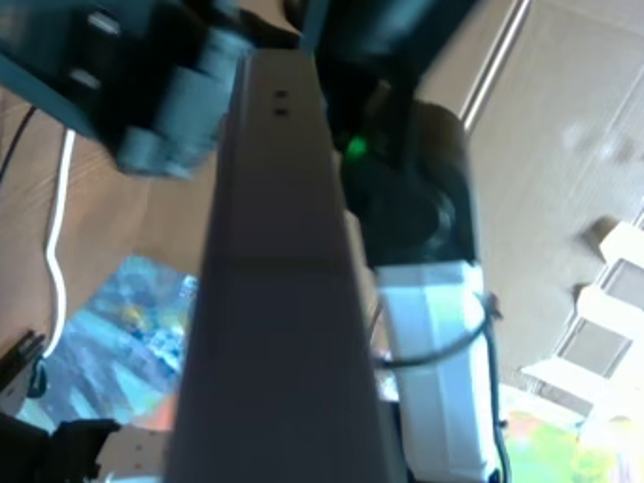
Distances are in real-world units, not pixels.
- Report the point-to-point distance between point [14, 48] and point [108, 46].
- Approx. 3.3 cm.
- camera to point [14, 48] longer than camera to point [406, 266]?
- No.
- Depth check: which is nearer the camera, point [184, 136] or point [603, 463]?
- Point [184, 136].
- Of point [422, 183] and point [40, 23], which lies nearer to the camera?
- Point [40, 23].
